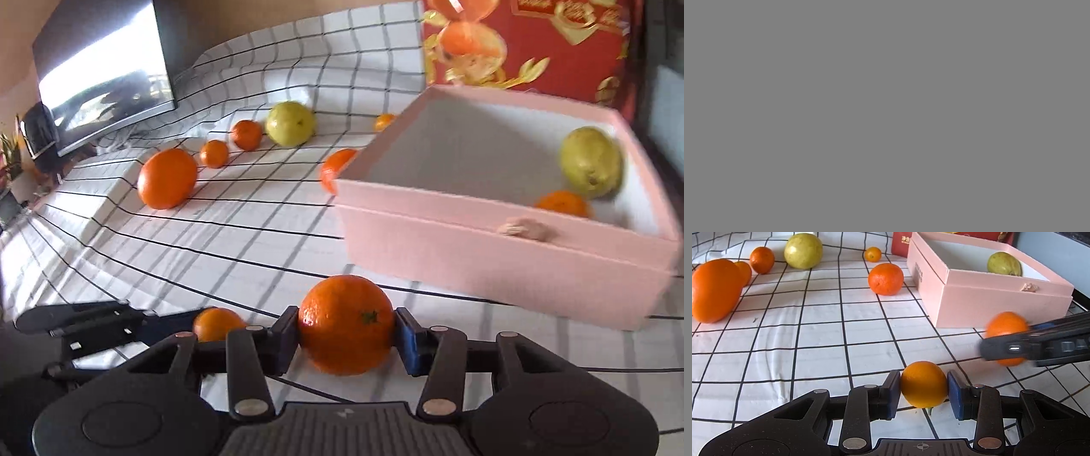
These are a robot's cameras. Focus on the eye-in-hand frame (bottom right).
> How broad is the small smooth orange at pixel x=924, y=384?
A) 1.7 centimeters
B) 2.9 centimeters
B) 2.9 centimeters
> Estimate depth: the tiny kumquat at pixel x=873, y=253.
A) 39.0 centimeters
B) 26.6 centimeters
A) 39.0 centimeters
